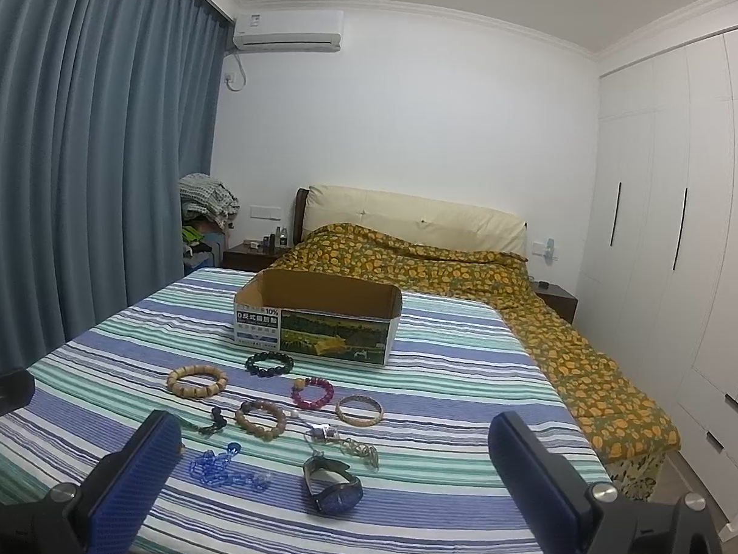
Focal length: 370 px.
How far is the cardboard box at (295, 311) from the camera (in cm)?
63.4
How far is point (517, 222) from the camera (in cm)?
251.5
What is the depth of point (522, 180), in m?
2.52
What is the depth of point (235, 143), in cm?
275.4
